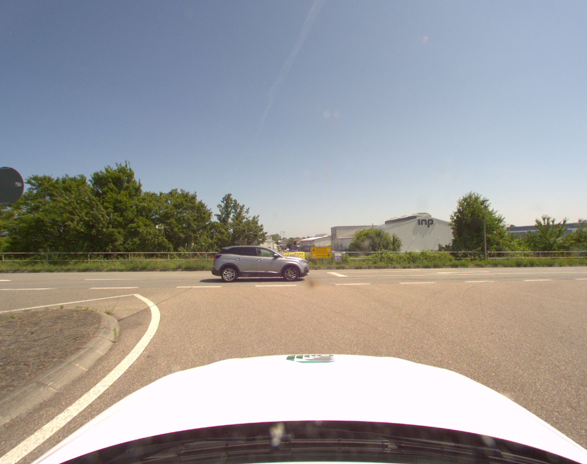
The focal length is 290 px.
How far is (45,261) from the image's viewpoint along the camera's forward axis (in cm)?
2342

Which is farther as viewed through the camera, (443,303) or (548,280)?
(548,280)

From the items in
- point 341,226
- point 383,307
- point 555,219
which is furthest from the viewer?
point 341,226

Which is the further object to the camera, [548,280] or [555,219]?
[555,219]

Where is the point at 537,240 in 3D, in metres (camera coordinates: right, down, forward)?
(26.28, 0.95, 29.92)

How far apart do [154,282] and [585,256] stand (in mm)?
40130

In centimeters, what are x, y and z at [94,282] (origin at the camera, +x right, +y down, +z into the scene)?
(-872, 219, 1306)

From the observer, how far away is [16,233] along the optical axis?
86.6ft

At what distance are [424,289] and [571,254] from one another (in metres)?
32.7

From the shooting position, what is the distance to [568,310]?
20.8 feet

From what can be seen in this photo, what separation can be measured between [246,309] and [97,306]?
3916 mm

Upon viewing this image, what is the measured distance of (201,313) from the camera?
6525 mm

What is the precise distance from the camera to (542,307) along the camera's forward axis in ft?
21.9

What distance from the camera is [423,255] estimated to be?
84.4 ft

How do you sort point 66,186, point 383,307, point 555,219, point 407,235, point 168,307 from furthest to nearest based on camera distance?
point 407,235, point 555,219, point 66,186, point 168,307, point 383,307

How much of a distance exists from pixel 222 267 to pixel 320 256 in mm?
13584

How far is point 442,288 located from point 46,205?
30636mm

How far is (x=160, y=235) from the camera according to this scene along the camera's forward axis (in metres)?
25.5

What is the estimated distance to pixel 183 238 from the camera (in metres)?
26.6

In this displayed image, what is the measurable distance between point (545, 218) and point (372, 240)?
1855 centimetres

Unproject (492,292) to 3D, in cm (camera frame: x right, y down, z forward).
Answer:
(647, 195, 903)

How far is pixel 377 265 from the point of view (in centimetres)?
2251

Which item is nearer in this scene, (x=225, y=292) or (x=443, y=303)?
(x=443, y=303)
